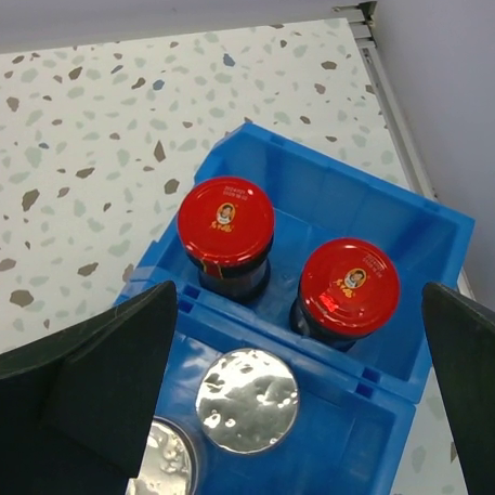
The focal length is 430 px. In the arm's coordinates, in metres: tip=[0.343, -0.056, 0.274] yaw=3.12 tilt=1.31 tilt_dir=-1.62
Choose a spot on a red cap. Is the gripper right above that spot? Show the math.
Red cap: at (350, 283)
Spot straight below the gripper: (284, 360)
Gap right in the image ≈ 0.041 m
Gap up in the image ≈ 0.045 m
Image right, in the arm's axes = (cos(yaw), sin(yaw)) = (cos(3.12), sin(3.12)) = (-1.000, 0.022)
Image up, in the arm's axes = (-sin(yaw), cos(yaw)) = (-0.022, -1.000)
Move = gap right × image right + gap up × image up = 0.041 × (-1.000, 0.022) + 0.045 × (-0.022, -1.000) = (-0.042, -0.044) m
Goal = tip + move = (0.343, -0.056) + (-0.042, -0.044) = (0.301, -0.100) m
Distance to move = √((-0.042)² + (-0.044)²) = 0.061 m
Lined up (within 0.02 m)? 0.061 ≥ 0.02, so no
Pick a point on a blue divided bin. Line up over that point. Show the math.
Blue divided bin: at (326, 199)
Spot straight below the gripper: (284, 360)
Gap right in the image ≈ 0.038 m
Gap up in the image ≈ 0.149 m
Image right, in the arm's axes = (cos(yaw), sin(yaw)) = (cos(3.12), sin(3.12)) = (-1.000, 0.022)
Image up, in the arm's axes = (-sin(yaw), cos(yaw)) = (-0.022, -1.000)
Move = gap right × image right + gap up × image up = 0.038 × (-1.000, 0.022) + 0.149 × (-0.022, -1.000) = (-0.041, -0.148) m
Goal = tip + move = (0.343, -0.056) + (-0.041, -0.148) = (0.302, -0.204) m
Distance to move = √((-0.041)² + (-0.148)²) = 0.154 m
Already lined up (within 0.02 m)? 0.154 ≥ 0.02, so no
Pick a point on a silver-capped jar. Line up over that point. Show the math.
Silver-capped jar: at (246, 405)
Spot straight below the gripper: (284, 360)
Gap right in the image ≈ -0.022 m
Gap up in the image ≈ -0.030 m
Image right, in the arm's axes = (cos(yaw), sin(yaw)) = (cos(3.12), sin(3.12)) = (-1.000, 0.022)
Image up, in the arm's axes = (-sin(yaw), cos(yaw)) = (-0.022, -1.000)
Move = gap right × image right + gap up × image up = -0.022 × (-1.000, 0.022) + (-0.030) × (-0.022, -1.000) = (0.023, 0.030) m
Goal = tip + move = (0.343, -0.056) + (0.023, 0.030) = (0.366, -0.026) m
Distance to move = √(0.023² + 0.030²) = 0.038 m
Already lined up (within 0.02 m)? 0.038 ≥ 0.02, so no
